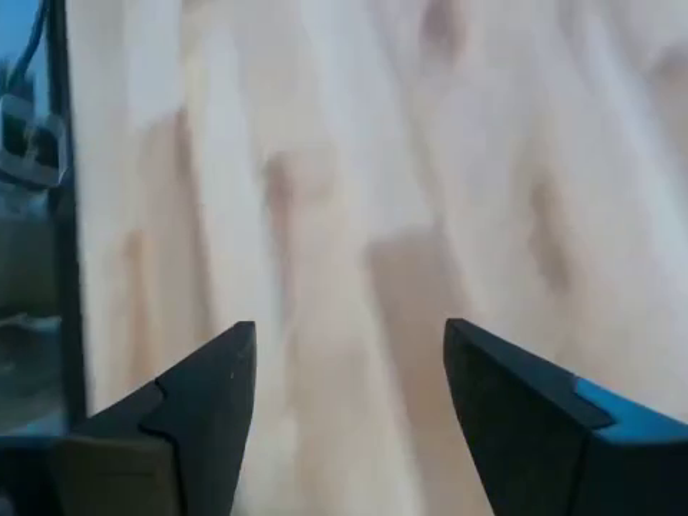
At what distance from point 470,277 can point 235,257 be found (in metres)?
0.122

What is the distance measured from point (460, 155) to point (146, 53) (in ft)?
0.714

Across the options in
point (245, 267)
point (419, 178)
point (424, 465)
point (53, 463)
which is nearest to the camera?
point (53, 463)

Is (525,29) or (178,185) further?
(178,185)

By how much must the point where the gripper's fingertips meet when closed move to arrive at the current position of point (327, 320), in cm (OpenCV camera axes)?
(-1.1, 1.2, 11.9)

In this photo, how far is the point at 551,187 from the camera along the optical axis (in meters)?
0.207

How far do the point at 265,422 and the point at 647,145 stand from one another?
8.25 inches

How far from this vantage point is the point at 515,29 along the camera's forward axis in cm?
22.4

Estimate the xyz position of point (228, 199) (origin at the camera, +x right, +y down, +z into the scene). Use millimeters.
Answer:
(-65, -33, 258)

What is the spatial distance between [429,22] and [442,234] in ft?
0.360

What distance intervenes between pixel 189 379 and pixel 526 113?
197mm

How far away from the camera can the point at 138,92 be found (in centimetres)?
29.5

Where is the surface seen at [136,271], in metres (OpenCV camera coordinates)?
(-0.124, 0.008, 0.271)

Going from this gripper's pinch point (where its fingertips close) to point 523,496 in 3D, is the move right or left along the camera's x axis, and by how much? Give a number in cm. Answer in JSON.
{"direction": "right", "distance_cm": 2.6}

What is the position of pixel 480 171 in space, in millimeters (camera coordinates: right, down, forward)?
(62, -40, 218)

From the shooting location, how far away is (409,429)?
0.209 metres

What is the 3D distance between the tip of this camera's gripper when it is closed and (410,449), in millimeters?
120

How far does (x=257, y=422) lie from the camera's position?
231 millimetres

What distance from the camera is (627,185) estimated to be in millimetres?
199

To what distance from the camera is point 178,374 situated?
0.076 metres

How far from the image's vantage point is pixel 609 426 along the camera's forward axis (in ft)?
0.206

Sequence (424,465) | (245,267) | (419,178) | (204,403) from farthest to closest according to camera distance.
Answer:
(245,267), (419,178), (424,465), (204,403)

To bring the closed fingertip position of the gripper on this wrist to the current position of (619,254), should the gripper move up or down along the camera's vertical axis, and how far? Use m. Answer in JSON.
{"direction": "up", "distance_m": 0.020}

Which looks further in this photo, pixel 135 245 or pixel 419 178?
pixel 135 245

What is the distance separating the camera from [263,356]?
236 mm
